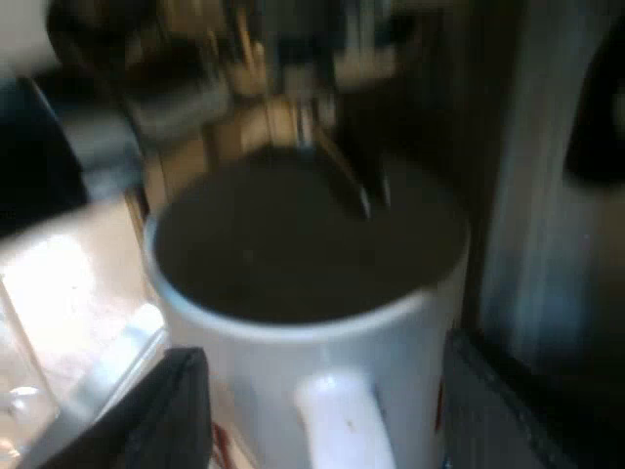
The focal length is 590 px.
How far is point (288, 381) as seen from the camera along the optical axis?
0.128m

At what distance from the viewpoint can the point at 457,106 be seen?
0.504ft

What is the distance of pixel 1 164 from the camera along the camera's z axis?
0.301ft

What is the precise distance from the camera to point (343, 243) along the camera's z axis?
0.450ft

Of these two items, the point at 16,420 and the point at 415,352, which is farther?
the point at 16,420

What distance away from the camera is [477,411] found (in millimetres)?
102

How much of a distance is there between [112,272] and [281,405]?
269mm

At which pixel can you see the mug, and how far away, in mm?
(303, 292), 129 mm

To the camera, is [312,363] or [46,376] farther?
[46,376]

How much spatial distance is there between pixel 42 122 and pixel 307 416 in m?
0.074

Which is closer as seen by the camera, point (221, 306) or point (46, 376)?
point (221, 306)

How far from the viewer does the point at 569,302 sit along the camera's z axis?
0.655ft

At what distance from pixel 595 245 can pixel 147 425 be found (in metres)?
0.147

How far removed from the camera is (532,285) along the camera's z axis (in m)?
0.200

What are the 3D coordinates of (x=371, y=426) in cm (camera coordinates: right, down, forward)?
(1.0, 3.5, 11.5)

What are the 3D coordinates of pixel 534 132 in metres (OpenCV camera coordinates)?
(0.055, -0.029, 0.156)

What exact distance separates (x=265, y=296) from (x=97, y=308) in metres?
0.251

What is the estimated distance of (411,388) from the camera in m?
0.140
